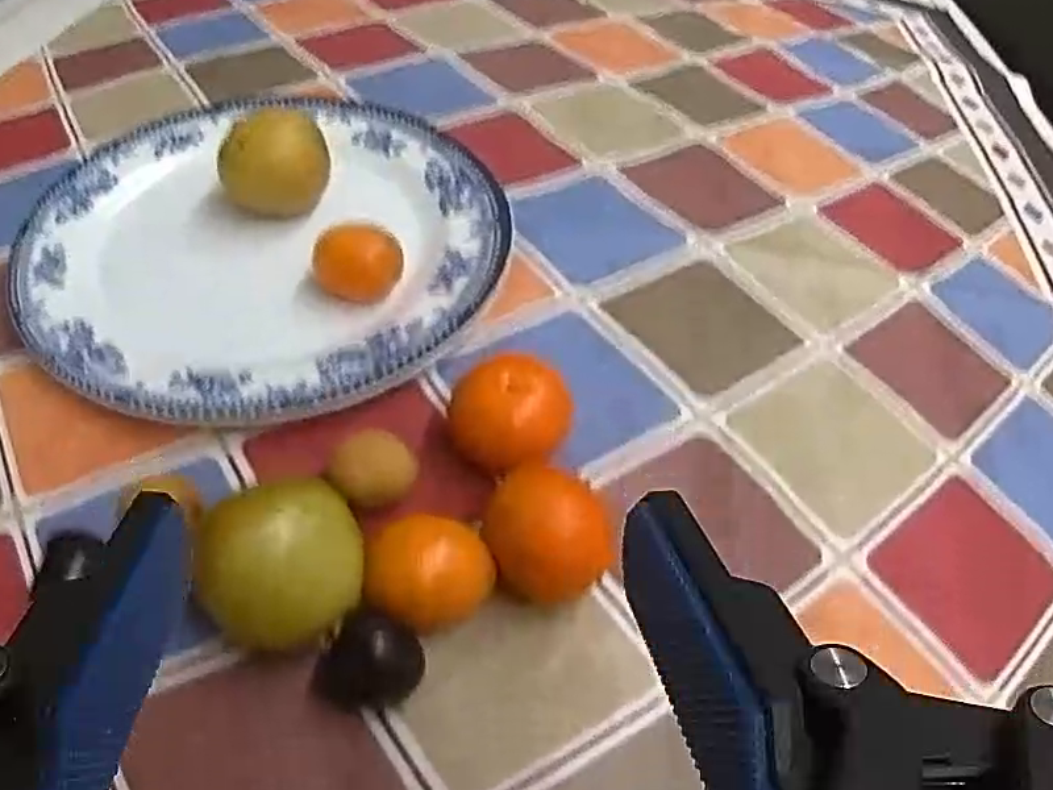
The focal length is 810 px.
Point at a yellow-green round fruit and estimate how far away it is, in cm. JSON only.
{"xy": [273, 163], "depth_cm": 33.7}
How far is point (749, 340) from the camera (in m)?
0.313
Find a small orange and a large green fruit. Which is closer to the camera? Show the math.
Small orange: pixel (358, 260), depth: about 31.1 cm
Large green fruit: pixel (279, 561), depth: about 19.4 cm
Compare the depths: 19.4 < 31.1
Closer: large green fruit
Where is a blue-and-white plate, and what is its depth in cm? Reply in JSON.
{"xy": [79, 327], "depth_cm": 30.3}
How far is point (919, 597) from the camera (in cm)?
22.0
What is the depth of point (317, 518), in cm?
20.3
